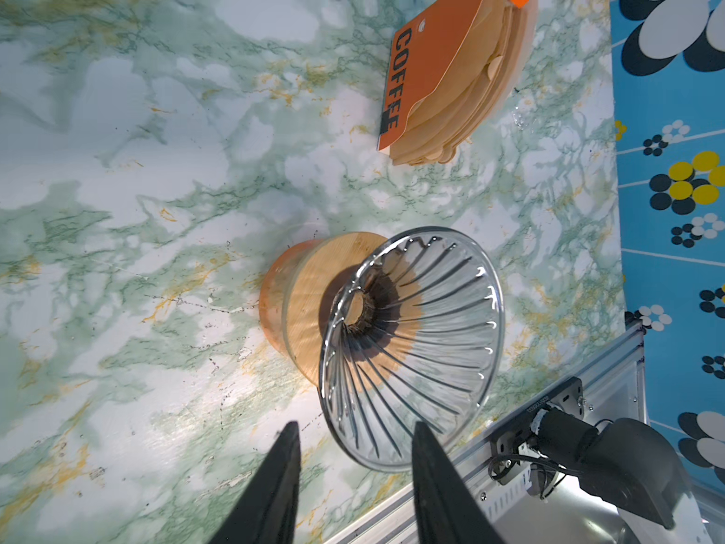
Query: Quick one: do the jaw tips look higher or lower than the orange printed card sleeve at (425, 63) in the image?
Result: The jaw tips are lower in the image.
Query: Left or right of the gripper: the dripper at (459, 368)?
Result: I'm going with right.
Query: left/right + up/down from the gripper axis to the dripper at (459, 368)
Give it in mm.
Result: Move 62 millimetres to the right and 47 millimetres down.
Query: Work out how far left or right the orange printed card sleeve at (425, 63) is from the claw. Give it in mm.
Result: 63 millimetres to the right, approximately.
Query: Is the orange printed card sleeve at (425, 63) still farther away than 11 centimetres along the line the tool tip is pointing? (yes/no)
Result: Yes
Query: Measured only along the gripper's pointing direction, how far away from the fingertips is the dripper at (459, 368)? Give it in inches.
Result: It's 2.9 inches.
